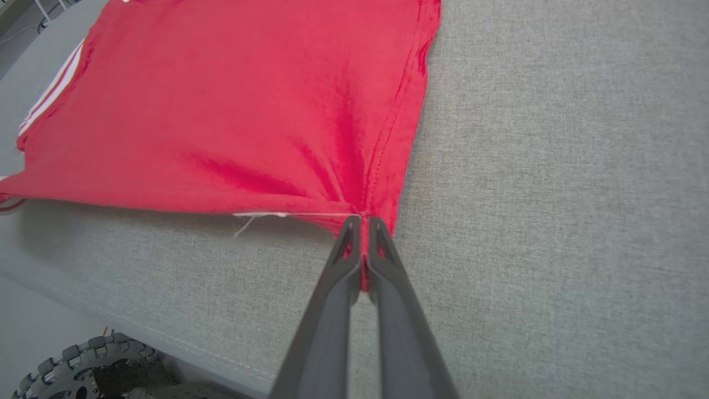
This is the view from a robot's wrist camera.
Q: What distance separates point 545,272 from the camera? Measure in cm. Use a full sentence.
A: The distance between the lens and point 545,272 is 13.6 cm.
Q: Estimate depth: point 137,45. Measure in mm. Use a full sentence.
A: The camera sees point 137,45 at a depth of 288 mm.
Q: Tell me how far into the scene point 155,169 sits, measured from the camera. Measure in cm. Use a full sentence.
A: The camera is separated from point 155,169 by 21.1 cm.
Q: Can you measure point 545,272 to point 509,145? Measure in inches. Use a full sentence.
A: The actual distance between point 545,272 and point 509,145 is close to 2.8 in.
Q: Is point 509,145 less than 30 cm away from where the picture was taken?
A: yes
